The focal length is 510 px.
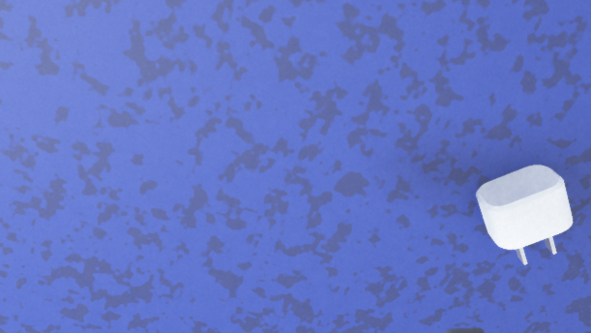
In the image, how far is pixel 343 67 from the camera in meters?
0.195

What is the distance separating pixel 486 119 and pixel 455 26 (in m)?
0.041

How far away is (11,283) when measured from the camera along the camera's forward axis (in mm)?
228

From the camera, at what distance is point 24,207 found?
0.213 metres

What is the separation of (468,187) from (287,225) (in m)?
0.079

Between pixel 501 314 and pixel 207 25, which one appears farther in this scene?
pixel 501 314

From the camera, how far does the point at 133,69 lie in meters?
0.192

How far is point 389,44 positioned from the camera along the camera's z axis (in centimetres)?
19.2

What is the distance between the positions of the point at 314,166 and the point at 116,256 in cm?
9.6

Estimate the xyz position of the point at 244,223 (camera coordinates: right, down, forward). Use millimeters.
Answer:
(-22, 24, 221)

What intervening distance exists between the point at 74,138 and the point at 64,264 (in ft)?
0.200

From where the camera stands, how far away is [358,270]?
0.766ft

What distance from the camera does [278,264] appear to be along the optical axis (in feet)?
0.756

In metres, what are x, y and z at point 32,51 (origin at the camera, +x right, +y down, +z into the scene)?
(-0.096, -0.042, 0.188)

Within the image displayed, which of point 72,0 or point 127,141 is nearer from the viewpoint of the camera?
point 72,0

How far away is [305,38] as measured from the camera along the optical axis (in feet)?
0.623

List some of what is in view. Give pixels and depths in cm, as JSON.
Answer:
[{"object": "plug", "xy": [525, 208], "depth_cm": 19.7}]

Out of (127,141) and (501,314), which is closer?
(127,141)
